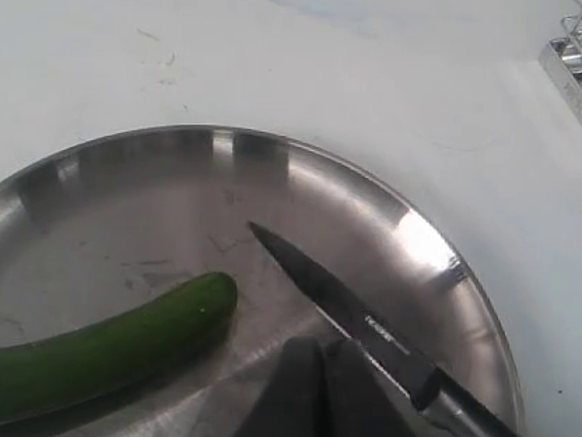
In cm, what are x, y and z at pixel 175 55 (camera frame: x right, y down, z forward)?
(-6.6, -9.3, 39.6)

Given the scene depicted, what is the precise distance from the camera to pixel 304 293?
318mm

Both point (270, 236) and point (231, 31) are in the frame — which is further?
point (231, 31)

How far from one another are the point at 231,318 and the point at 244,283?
1.9 cm

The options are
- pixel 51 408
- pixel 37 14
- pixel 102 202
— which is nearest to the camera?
pixel 51 408

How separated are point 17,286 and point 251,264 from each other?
3.91 inches

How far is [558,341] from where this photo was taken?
32.8 cm

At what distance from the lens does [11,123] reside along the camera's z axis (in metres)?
0.346

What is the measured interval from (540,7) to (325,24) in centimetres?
17.0

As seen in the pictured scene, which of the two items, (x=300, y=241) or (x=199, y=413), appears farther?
(x=300, y=241)

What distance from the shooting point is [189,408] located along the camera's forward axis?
27.9cm

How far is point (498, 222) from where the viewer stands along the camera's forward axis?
365 millimetres

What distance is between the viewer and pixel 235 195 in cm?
34.1

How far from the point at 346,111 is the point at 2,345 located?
21.7 cm

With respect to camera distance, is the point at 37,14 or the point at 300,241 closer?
the point at 300,241

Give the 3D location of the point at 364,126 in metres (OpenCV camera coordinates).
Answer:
(0.042, -0.052, 0.390)

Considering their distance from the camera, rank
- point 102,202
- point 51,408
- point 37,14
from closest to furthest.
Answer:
point 51,408
point 102,202
point 37,14

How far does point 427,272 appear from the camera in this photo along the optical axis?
0.327m

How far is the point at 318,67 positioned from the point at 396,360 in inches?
8.00

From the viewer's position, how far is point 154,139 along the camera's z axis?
33.7 cm

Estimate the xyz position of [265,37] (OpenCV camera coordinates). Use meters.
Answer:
(-0.016, -0.110, 0.418)

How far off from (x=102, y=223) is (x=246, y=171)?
74 mm

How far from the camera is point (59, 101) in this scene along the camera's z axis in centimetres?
36.0
